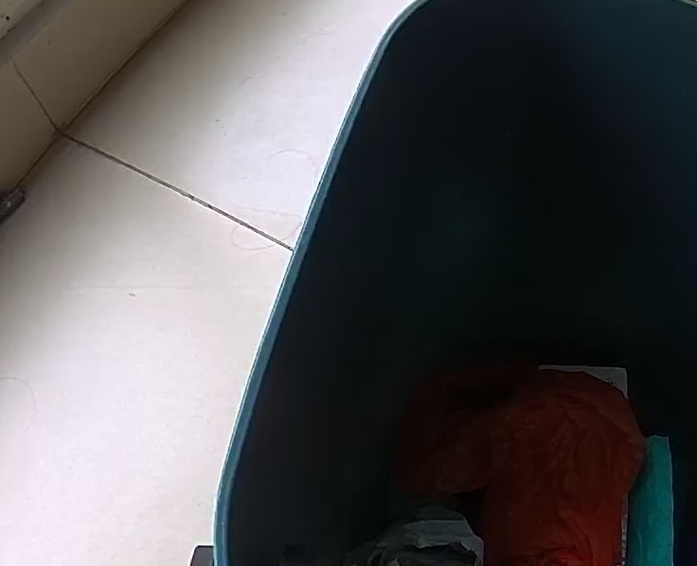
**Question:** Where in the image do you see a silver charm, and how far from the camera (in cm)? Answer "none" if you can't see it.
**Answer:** none

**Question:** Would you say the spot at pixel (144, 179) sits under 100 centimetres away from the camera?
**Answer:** Yes

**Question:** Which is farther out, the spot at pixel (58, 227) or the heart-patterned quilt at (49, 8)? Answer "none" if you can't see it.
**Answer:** none

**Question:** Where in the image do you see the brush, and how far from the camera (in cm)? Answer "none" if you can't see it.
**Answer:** none

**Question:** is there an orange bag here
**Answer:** Yes

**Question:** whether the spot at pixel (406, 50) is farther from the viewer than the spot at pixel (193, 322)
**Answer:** No

